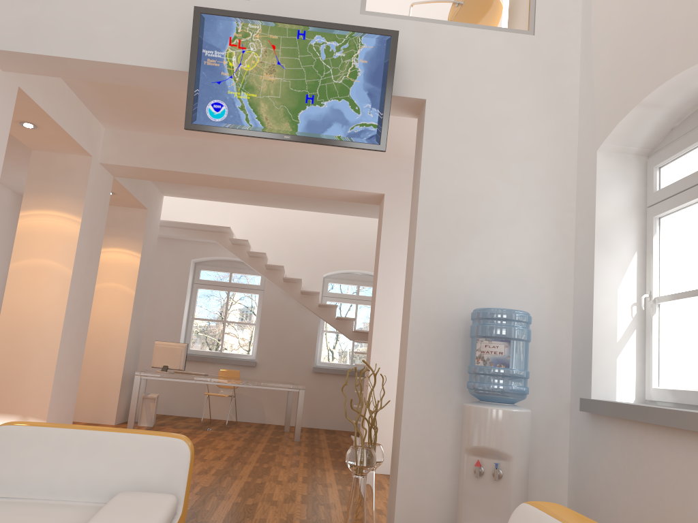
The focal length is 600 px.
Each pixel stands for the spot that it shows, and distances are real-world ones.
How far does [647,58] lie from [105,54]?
3.52 metres

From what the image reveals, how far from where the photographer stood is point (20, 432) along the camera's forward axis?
2.72m

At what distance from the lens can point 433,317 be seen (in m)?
4.08

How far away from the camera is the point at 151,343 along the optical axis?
1016cm

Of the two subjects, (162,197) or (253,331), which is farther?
(253,331)

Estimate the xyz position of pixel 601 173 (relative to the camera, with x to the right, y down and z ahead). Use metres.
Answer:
(1.67, -0.58, 4.00)

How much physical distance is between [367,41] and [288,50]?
54 cm

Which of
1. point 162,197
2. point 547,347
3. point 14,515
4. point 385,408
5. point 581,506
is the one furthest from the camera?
point 162,197

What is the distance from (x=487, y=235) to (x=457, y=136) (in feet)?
2.45

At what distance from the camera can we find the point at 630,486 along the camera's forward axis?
10.5ft

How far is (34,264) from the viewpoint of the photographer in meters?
6.18

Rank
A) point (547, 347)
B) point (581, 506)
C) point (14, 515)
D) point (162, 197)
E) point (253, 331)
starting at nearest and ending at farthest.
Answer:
point (14, 515)
point (581, 506)
point (547, 347)
point (162, 197)
point (253, 331)

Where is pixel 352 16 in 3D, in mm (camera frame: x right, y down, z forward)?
(27, -1788, 4409)

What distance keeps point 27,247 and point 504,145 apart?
15.9 feet

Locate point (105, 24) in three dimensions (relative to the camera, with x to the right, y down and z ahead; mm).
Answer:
(-1721, -1682, 4280)

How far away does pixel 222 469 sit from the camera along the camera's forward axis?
223 inches

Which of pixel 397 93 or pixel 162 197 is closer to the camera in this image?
pixel 397 93

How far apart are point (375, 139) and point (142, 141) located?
3538mm

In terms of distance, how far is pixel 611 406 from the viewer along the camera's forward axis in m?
3.36

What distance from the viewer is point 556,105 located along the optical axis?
4.39 meters

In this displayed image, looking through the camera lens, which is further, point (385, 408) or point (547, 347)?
point (385, 408)

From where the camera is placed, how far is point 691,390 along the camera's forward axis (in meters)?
3.30

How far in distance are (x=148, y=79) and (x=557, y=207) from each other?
3.10m
